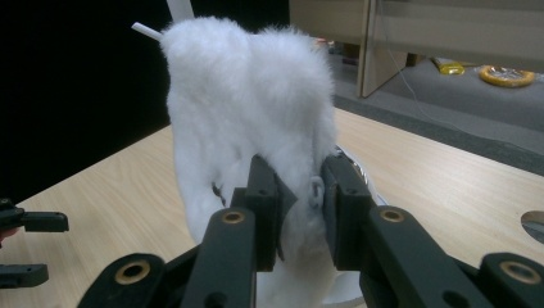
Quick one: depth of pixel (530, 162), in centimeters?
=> 123.8 centimeters
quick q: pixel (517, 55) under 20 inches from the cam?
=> nope
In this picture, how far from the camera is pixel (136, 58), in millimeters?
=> 673 millimeters
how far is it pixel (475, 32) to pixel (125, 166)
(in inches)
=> 59.9 inches
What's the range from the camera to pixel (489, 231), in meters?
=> 0.297 meters
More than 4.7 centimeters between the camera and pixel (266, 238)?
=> yep
